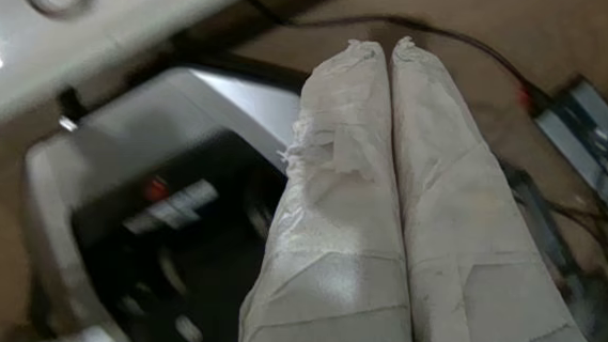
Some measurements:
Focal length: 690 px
| farther from viewpoint point column 244, row 231 vs point column 479, row 88 | Point column 479, row 88. |
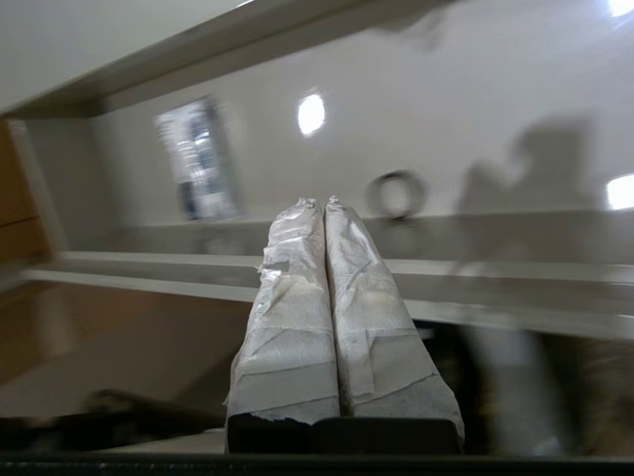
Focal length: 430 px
| farther from viewpoint point column 461, row 253 vs point column 162, row 261 | Point column 162, row 261. |
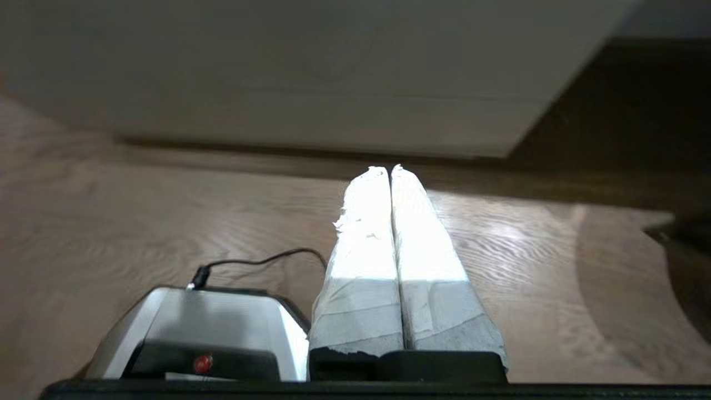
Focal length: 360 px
| farther from viewpoint point column 195, row 310 vs point column 51, row 256 | Point column 51, row 256. |
